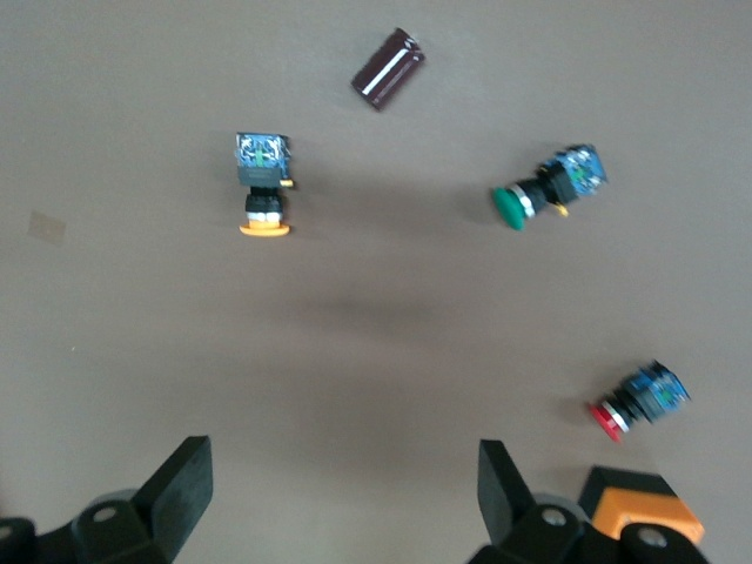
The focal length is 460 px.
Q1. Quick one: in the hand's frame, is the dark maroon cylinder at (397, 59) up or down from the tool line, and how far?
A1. 200 mm up

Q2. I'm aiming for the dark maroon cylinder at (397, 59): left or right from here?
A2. right

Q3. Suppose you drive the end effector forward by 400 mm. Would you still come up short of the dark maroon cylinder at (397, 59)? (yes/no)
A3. no

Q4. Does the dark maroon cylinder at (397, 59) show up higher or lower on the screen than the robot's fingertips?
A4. higher

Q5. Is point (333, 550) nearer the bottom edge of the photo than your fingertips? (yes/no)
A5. yes

